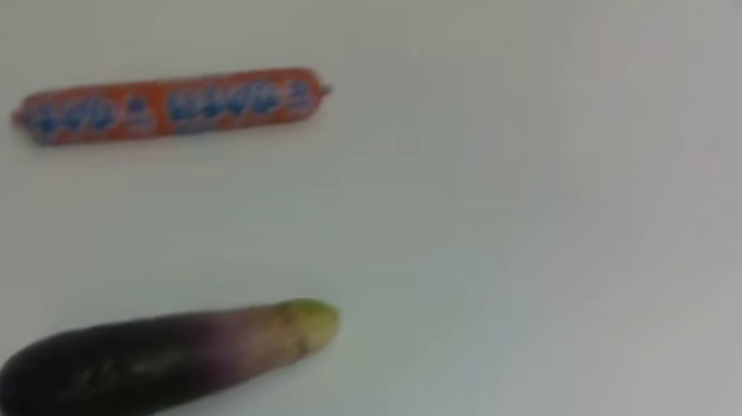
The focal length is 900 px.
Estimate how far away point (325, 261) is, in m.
0.48
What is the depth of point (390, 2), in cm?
58.6
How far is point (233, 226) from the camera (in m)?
0.49
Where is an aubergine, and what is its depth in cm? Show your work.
Position in the image: (160, 366)
Opposite edges: (159, 318), (176, 406)
Apparent size = √((176 − 159)² + (406 − 318)²) = 90 px
True size ≈ 4.1 cm
Depth = focal length × true size ÷ apparent size = 900 × 4.1 ÷ 90 = 41.0 cm
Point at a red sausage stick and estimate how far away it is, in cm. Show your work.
Position in the image: (165, 105)
Opposite edges: (12, 121), (328, 93)
Apparent size = √((328 − 12)² + (121 − 93)²) = 317 px
True size ≈ 18.4 cm
Depth = focal length × true size ÷ apparent size = 900 × 18.4 ÷ 317 = 52.2 cm
